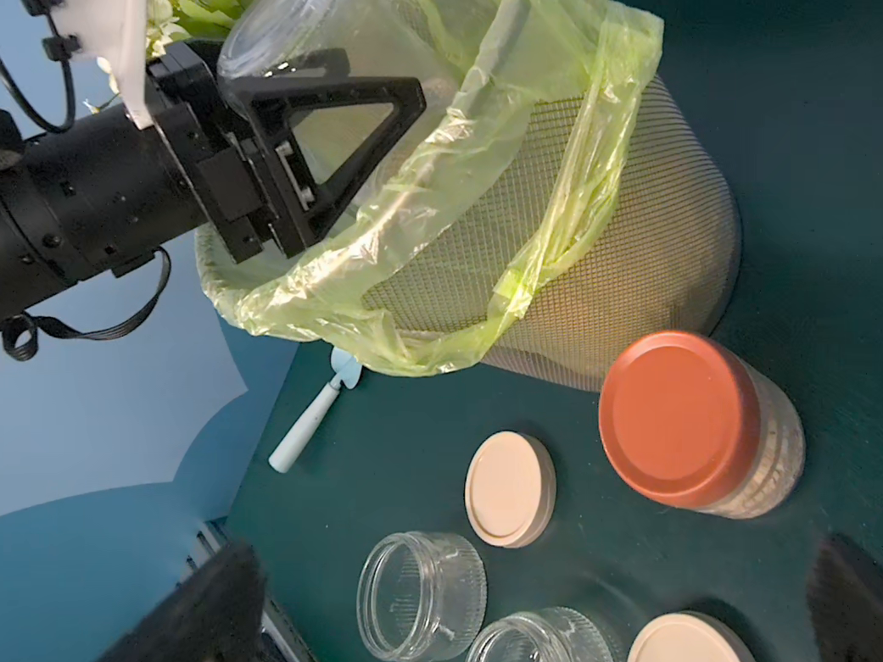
Are my finger tips less than 40 cm off from the lid at [680, 394]?
Answer:
Yes.
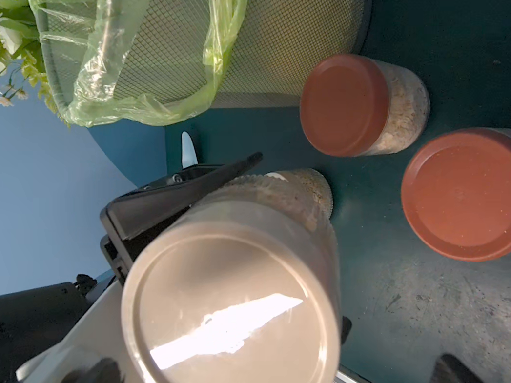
Are my finger tips less than 30 cm off from the jar at [363, 98]?
Answer:
Yes.
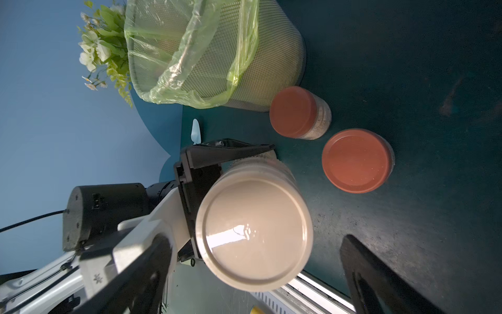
Are my finger tips less than 33 cm off from the jar at [300, 112]?
Answer:
Yes.
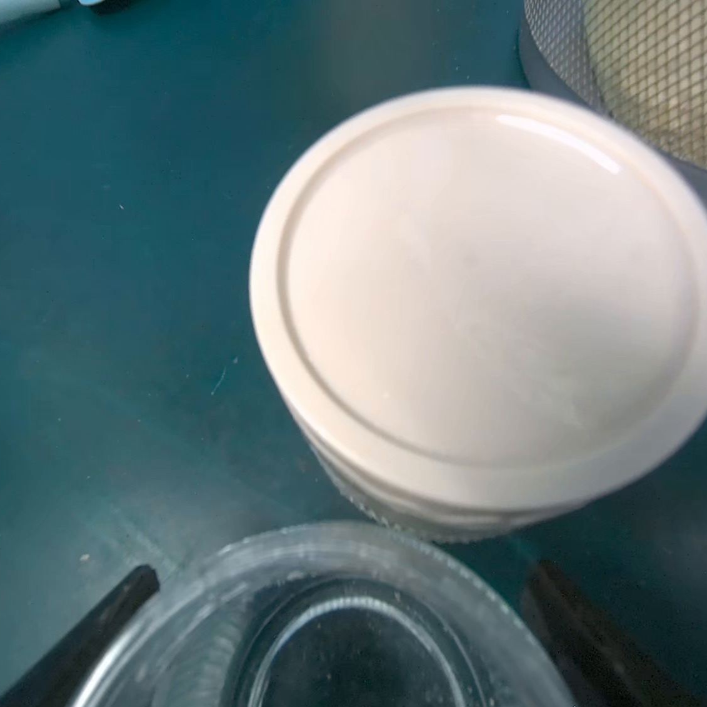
Are my finger tips less than 10 cm off from the lid at [496, 287]?
Answer:
Yes.
